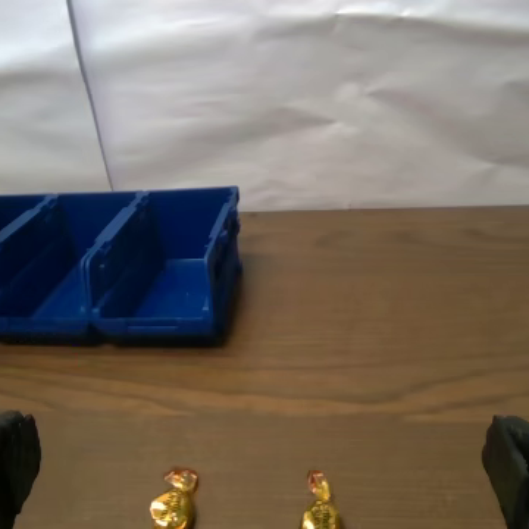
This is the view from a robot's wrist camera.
1. Is the left half of the image free of the gold-wrapped candy near x=172, y=506?
1: no
2: yes
1
2. With sorted(objs, key=lambda o: o.x), would the gold-wrapped candy near x=172, y=506 appear before or after a detection at the image's centre column?
1: after
2: before
2
